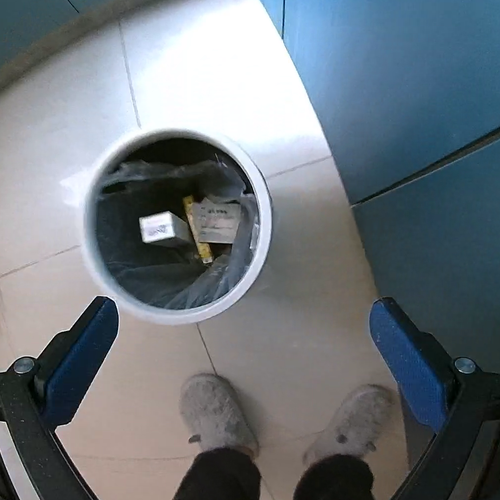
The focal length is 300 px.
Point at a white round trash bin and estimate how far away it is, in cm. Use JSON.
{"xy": [139, 275], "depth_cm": 41.7}
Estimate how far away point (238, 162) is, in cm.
35.6
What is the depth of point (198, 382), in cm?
57.1
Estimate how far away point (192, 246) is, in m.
0.57
